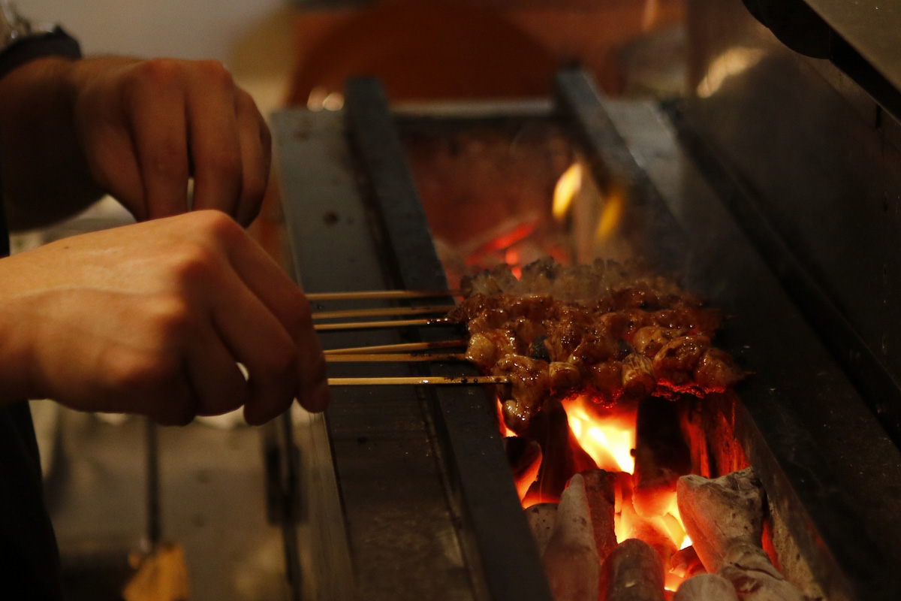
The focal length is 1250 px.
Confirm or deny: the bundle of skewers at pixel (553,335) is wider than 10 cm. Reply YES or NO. NO
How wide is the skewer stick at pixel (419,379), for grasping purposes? roughly 0.3 cm
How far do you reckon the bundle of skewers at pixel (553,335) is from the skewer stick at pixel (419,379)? roughly 7.2 cm
